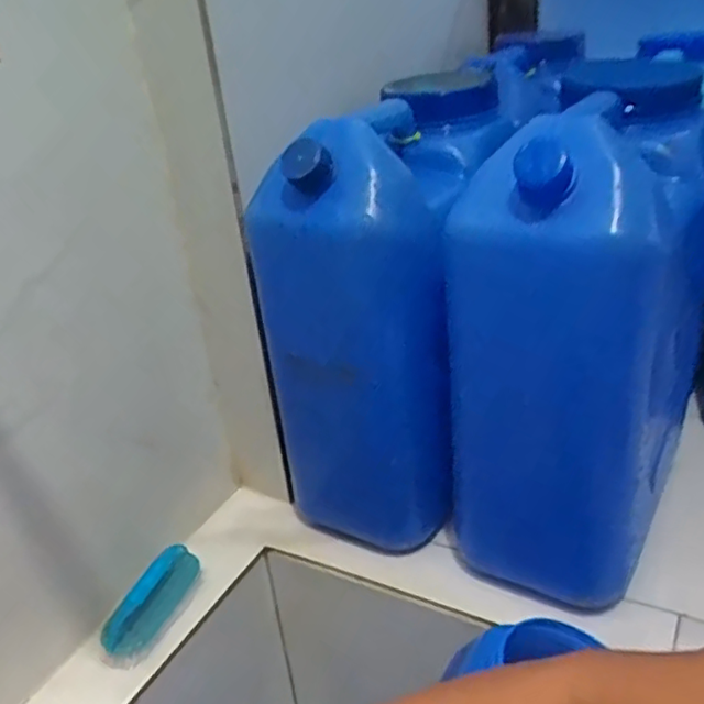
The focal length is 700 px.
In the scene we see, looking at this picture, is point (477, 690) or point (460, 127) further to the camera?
point (460, 127)

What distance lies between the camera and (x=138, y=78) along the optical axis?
2.029ft

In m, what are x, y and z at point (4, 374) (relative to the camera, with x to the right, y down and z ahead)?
(-0.277, 0.018, 0.555)

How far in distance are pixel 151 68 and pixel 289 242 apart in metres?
0.20

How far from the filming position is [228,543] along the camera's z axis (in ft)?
2.45

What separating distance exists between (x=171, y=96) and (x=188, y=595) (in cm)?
47.5

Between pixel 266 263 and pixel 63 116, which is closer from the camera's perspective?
pixel 266 263

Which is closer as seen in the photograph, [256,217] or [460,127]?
[256,217]

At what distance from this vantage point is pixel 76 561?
63.6 cm

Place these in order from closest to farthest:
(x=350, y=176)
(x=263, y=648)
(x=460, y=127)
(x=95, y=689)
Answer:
(x=350, y=176) < (x=95, y=689) < (x=460, y=127) < (x=263, y=648)

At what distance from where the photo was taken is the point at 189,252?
69.5cm

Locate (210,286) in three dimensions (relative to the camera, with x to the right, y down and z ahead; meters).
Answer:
(-0.143, -0.066, 0.706)

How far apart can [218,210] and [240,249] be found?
4.1cm

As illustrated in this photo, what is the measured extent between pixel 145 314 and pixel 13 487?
0.804 ft

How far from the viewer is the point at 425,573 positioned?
27.17 inches

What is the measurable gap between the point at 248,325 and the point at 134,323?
0.452 ft

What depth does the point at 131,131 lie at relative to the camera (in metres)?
0.65

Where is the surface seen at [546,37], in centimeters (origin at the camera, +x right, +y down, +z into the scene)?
(28.4, -45.9, 101.9)

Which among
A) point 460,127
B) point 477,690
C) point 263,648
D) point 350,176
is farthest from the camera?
point 263,648

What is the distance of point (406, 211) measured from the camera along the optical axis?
1.797ft

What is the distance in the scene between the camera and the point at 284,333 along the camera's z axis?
2.071ft

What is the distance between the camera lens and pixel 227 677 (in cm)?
84.0

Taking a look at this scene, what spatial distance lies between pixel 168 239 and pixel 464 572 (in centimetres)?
44.2
